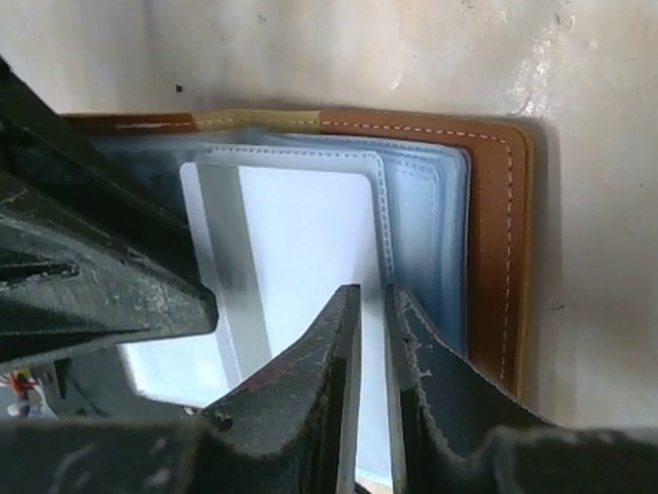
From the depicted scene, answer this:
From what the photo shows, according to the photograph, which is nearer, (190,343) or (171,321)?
(171,321)

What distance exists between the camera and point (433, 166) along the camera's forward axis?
128 mm

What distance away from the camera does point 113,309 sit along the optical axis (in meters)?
0.168

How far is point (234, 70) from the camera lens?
0.181 metres

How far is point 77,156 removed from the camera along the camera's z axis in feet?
0.563

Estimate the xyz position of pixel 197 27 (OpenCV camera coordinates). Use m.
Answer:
(-0.038, -0.064, 0.188)

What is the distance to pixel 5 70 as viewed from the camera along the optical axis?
176 mm

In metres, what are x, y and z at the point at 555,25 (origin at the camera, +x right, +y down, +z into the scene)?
(0.040, -0.039, 0.107)

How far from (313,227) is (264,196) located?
1.5 centimetres

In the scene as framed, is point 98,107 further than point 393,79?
Yes

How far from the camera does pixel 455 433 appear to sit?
7.0 centimetres

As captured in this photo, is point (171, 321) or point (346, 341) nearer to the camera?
point (346, 341)

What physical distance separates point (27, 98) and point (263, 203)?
7.1cm

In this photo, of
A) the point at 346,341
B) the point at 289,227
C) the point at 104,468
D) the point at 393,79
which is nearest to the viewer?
the point at 104,468

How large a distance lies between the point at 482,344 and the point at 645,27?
2.85 inches

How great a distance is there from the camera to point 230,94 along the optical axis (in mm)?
187

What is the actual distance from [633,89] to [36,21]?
0.256m

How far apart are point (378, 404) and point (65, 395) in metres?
0.291

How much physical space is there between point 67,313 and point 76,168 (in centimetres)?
3.7

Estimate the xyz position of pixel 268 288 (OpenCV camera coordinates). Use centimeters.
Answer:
(-1.5, 1.1, 17.2)

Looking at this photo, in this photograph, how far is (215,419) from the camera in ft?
0.250

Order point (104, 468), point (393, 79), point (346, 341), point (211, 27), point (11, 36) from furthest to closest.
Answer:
point (11, 36) > point (211, 27) > point (393, 79) > point (346, 341) > point (104, 468)

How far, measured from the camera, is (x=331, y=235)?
0.500 ft
